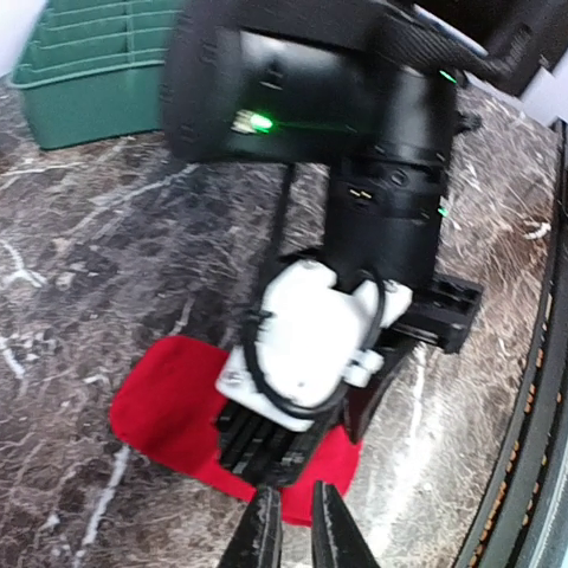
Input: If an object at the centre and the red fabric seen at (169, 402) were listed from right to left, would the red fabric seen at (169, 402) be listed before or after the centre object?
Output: after
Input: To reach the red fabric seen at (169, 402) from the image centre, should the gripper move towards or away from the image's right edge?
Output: away from
